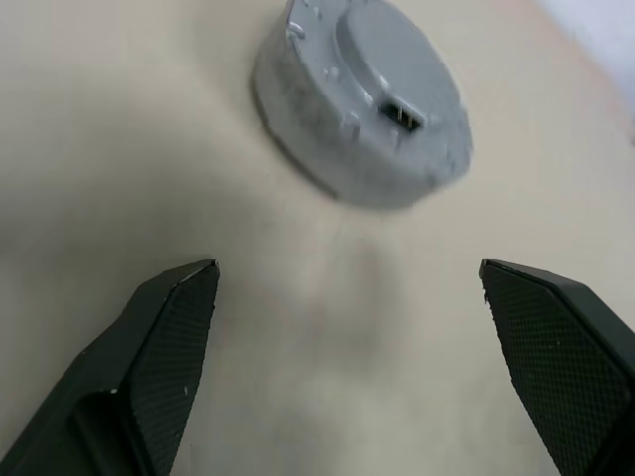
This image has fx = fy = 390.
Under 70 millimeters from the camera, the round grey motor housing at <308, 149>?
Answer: No
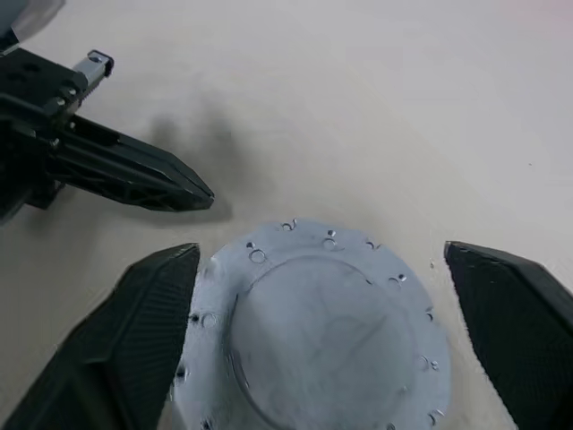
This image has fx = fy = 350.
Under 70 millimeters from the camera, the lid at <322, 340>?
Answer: No
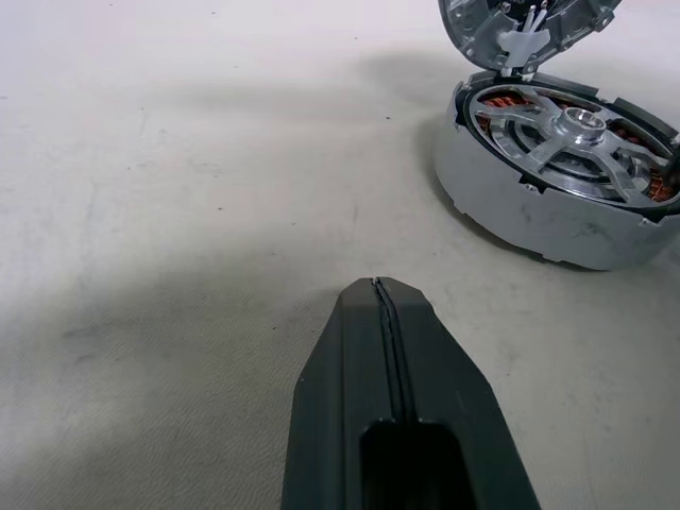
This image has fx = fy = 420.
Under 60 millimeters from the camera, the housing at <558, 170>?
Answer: No
